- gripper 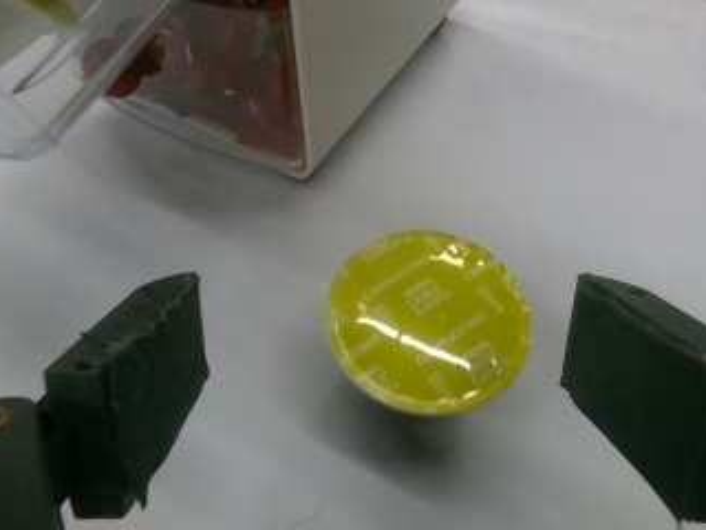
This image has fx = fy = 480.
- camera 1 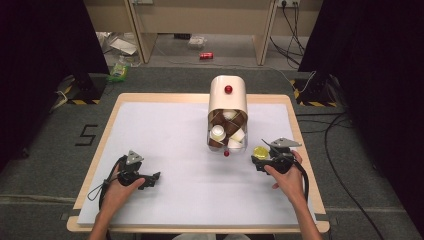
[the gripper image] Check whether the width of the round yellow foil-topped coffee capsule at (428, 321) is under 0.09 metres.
Yes
